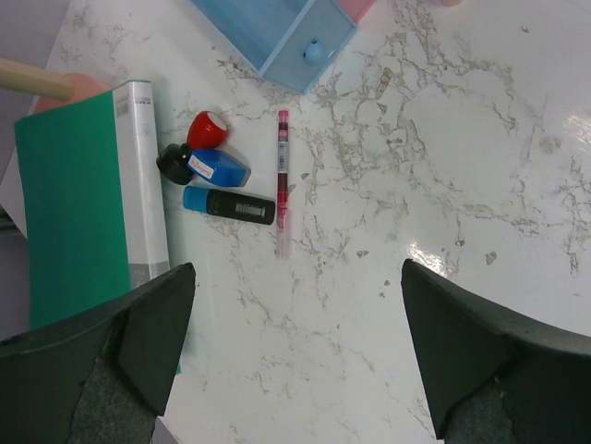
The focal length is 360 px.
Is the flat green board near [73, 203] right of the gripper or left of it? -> Left.
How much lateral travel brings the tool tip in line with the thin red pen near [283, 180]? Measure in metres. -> 0.015 metres left.
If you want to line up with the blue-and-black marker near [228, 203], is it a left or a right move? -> Left.
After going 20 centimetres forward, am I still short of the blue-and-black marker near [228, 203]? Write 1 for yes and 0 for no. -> 0
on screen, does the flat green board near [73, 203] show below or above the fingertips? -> Above.
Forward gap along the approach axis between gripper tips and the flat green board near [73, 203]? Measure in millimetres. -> 215 millimetres.
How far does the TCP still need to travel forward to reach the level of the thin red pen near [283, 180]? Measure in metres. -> 0.171 metres.
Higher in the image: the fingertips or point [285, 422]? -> The fingertips.
